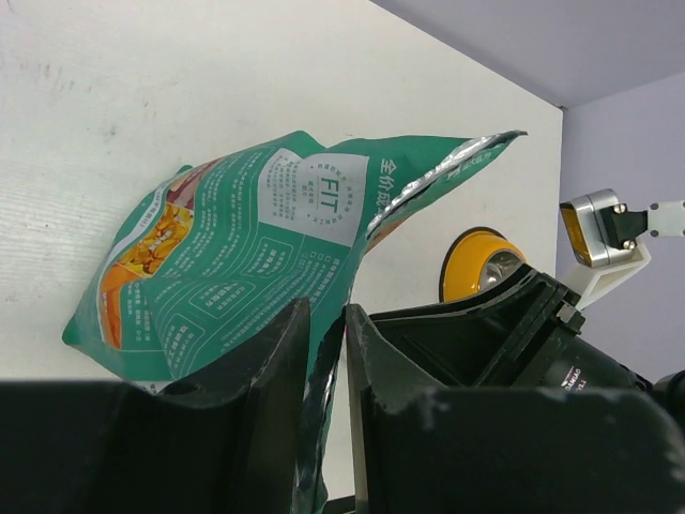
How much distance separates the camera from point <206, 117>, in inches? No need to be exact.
Its depth is about 19 in.

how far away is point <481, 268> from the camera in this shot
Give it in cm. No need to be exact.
It's roughly 66 cm from the lens.

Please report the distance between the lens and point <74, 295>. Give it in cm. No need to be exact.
It's roughly 40 cm from the lens.

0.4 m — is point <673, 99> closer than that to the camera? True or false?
false

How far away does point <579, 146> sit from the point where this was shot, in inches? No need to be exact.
About 34 in from the camera.

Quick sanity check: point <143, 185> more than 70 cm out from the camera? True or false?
false

